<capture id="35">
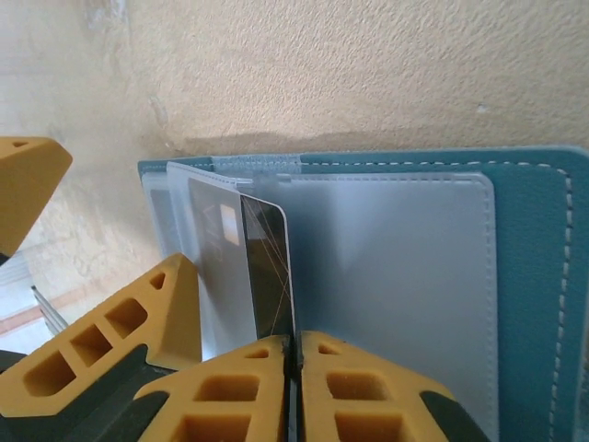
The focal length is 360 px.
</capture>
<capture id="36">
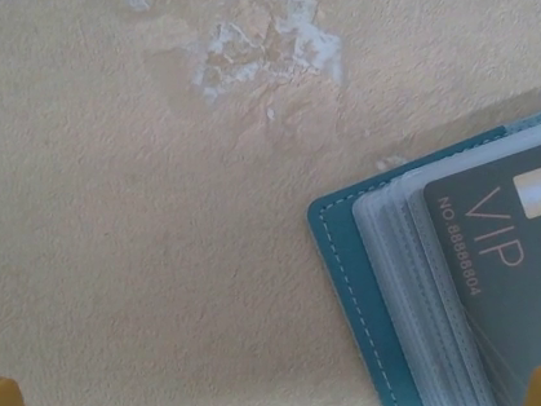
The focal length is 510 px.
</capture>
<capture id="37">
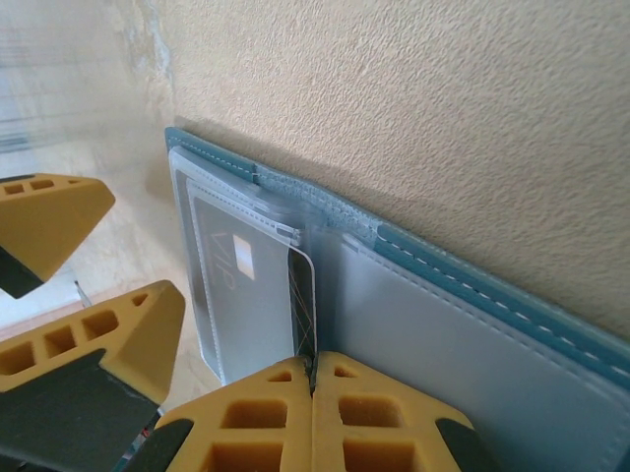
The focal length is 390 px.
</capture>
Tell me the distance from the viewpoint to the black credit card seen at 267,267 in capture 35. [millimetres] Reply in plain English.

Measured from the camera, the black credit card seen at 267,267 in capture 35 is 101 mm away.

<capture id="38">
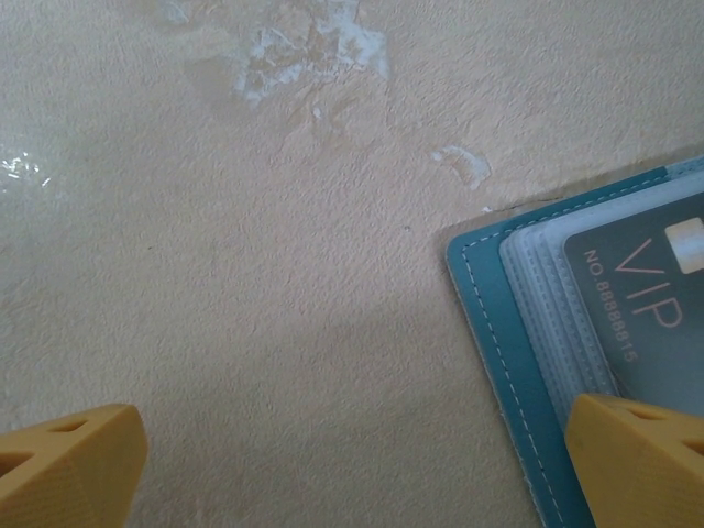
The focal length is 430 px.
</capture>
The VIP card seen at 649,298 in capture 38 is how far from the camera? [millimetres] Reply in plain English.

Looking through the camera, the VIP card seen at 649,298 in capture 38 is about 93 mm away.

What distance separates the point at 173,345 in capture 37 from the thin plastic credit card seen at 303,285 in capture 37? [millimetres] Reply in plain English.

A straight line from the point at 173,345 in capture 37 to the thin plastic credit card seen at 303,285 in capture 37 would be 73 mm long.

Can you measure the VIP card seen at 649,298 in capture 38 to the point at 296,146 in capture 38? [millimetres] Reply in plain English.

Measured in 3D, the distance from the VIP card seen at 649,298 in capture 38 to the point at 296,146 in capture 38 is 90 mm.

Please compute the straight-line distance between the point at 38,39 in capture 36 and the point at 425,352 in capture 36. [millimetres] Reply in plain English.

The estimated distance from the point at 425,352 in capture 36 to the point at 38,39 in capture 36 is 135 mm.

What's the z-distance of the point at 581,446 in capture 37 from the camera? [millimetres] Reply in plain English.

The point at 581,446 in capture 37 is at a depth of 60 mm.

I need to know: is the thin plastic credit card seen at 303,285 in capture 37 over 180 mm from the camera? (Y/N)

N

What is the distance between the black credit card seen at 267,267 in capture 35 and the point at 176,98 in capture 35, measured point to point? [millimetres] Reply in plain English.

As the crow flies, the black credit card seen at 267,267 in capture 35 to the point at 176,98 in capture 35 is 73 mm.

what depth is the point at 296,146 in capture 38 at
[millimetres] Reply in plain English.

The point at 296,146 in capture 38 appears at a camera distance of 112 mm.

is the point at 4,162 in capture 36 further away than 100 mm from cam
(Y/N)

Y

